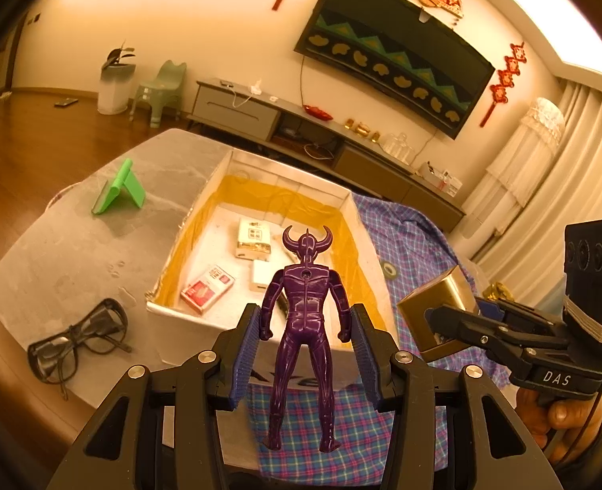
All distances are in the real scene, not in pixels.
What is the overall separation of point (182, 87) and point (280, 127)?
96.2 cm

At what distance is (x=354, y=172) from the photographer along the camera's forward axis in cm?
162.2

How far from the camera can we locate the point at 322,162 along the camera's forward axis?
1620 millimetres

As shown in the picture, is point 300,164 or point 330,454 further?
point 300,164

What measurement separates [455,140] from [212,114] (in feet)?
6.370

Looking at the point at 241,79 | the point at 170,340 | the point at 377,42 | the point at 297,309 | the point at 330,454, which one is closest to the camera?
the point at 297,309

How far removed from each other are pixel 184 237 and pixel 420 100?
1888 mm

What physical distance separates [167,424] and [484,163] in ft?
8.471

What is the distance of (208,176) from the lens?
0.505 metres

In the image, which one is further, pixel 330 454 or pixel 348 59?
pixel 348 59

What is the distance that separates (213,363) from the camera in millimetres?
73

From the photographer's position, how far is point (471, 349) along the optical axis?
0.412m

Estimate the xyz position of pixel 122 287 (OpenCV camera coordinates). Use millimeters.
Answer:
(-230, 55, 253)

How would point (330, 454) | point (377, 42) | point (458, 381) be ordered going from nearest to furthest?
point (458, 381) → point (330, 454) → point (377, 42)

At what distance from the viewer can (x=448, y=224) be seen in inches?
69.53

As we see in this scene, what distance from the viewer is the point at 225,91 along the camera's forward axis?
52.82 inches

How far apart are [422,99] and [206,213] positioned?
1830mm

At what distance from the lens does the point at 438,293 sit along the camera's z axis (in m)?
0.136

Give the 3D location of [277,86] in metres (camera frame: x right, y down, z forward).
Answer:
(-0.184, -1.202, 1.580)

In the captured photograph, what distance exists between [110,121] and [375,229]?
2128 millimetres

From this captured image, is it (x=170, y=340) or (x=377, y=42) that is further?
(x=377, y=42)

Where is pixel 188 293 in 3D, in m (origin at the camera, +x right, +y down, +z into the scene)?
(-0.139, 0.059, 0.275)

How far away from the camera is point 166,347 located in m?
0.189
